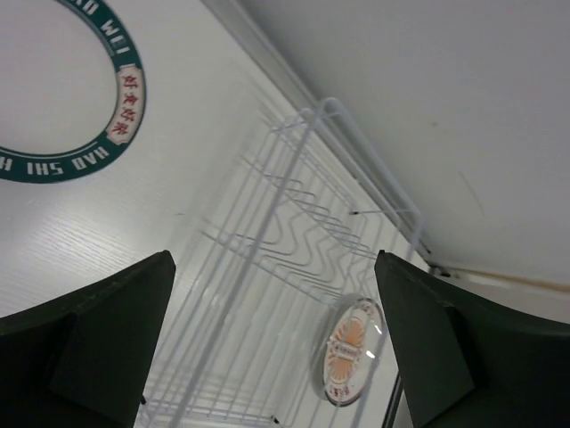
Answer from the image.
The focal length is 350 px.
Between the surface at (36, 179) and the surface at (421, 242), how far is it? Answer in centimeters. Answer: Roughly 86.2 centimeters in a straight line.
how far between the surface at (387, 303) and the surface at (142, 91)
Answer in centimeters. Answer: Best guess: 32.3 centimeters.
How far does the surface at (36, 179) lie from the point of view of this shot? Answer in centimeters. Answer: About 28.8 centimeters.
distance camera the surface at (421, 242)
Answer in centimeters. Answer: It's about 93.0 centimeters away.
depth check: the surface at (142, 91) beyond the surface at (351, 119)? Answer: no
